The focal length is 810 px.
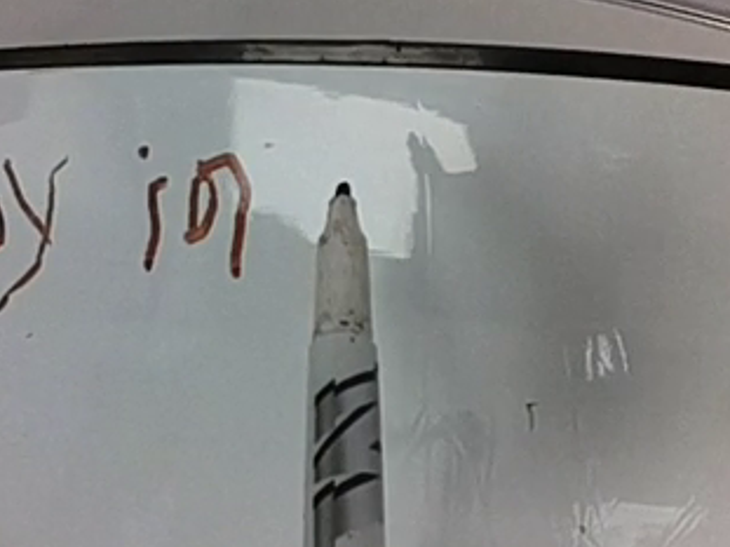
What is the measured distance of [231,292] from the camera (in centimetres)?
19.5

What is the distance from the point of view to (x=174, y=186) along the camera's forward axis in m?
0.19

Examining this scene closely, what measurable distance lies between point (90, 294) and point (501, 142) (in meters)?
0.11

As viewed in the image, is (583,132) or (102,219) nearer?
(583,132)

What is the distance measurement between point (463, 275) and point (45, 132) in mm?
110

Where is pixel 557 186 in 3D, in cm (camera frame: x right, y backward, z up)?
(4.2, -17.4, 1.9)

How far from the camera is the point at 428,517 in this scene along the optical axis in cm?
20.2

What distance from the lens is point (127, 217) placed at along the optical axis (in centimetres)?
19.5

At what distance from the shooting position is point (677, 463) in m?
0.19

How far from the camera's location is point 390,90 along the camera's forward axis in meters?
0.17

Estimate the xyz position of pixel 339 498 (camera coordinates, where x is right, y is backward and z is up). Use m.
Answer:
(-0.003, -0.097, -0.028)

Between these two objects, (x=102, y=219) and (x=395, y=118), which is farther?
(x=102, y=219)

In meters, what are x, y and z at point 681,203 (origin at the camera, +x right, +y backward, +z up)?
(0.070, -0.170, 0.016)

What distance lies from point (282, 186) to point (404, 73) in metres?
0.04

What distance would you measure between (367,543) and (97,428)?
0.14m

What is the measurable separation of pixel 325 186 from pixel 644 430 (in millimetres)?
96

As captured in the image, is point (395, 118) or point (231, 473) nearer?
point (395, 118)

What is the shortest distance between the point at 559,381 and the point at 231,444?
86 mm

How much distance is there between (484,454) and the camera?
0.19 m

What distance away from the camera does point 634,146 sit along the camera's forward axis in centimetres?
16.8

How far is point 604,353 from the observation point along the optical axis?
182 millimetres
